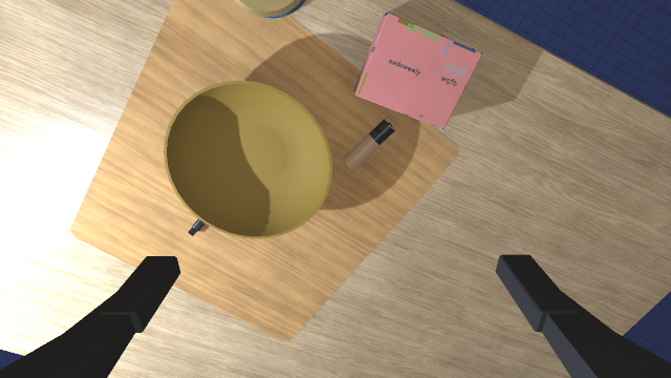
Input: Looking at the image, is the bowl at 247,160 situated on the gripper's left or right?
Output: The answer is left.
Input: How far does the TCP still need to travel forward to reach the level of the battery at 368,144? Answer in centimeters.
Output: The battery at 368,144: 26.8 cm.
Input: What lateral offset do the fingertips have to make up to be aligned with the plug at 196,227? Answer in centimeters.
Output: Maybe 17.7 cm to the left.
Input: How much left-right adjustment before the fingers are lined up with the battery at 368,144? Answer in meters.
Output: Close to 0.035 m to the right.
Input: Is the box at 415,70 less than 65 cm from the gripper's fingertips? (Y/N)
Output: Y
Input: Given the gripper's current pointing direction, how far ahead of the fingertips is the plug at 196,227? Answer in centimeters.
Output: 27.2 cm more.
